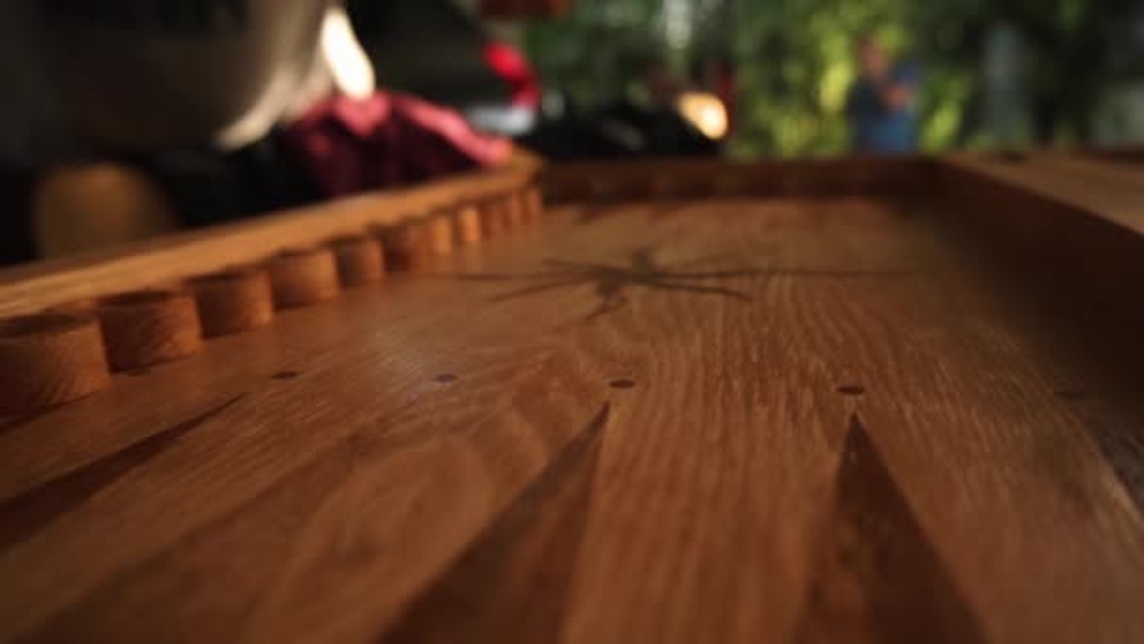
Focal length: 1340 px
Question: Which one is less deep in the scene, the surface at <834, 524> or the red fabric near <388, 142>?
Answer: The surface at <834, 524>.

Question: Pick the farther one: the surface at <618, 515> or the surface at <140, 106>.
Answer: The surface at <140, 106>.

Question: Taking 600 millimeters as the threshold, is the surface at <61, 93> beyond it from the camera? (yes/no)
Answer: Yes.

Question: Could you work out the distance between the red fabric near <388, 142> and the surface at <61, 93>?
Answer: 405 millimeters.

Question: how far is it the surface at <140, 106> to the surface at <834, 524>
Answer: 690 millimeters.

